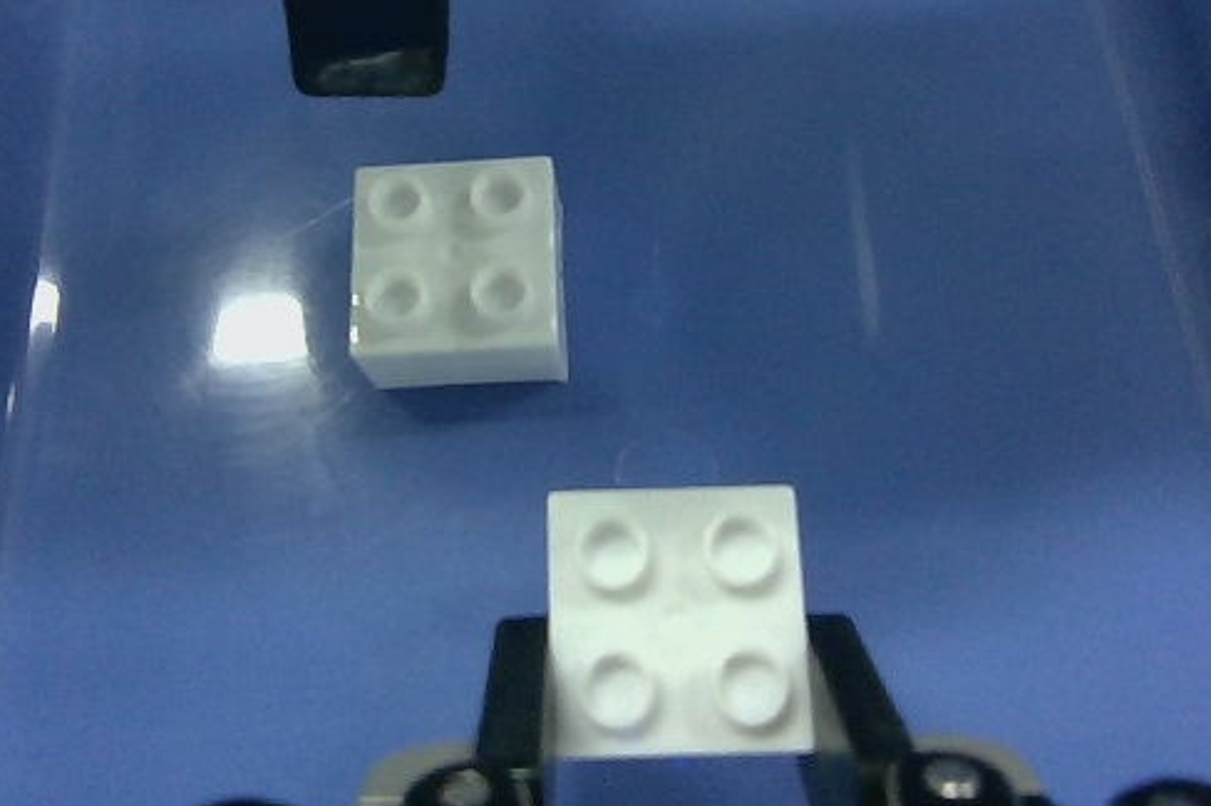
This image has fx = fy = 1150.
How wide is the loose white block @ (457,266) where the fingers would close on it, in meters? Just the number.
0.032
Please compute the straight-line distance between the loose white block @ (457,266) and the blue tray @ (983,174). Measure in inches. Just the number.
3.7
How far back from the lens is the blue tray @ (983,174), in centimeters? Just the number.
20.1
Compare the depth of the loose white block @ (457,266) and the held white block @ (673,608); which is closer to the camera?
held white block
